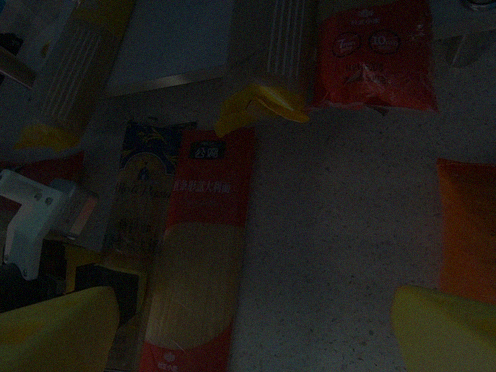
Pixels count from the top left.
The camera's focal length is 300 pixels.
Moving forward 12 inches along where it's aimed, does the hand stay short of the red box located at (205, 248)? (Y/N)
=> N
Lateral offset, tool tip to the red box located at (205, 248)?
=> Left: 1.6 inches
